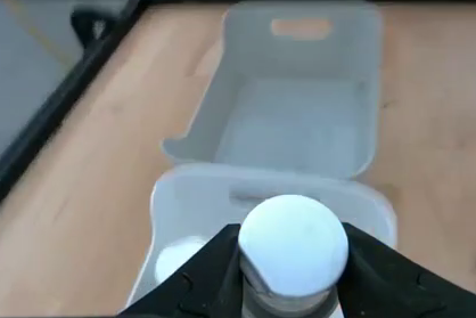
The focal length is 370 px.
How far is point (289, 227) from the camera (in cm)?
8.8
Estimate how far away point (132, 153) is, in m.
0.356
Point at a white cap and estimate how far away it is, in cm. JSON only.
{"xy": [294, 241], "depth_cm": 8.6}
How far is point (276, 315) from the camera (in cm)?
9.2
